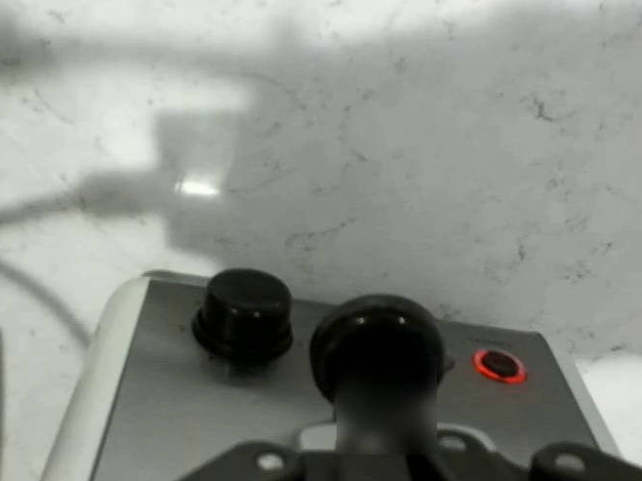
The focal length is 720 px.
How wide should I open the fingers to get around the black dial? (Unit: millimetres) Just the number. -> 27
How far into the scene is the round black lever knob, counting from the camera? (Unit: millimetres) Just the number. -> 163
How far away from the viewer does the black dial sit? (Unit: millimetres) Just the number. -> 193
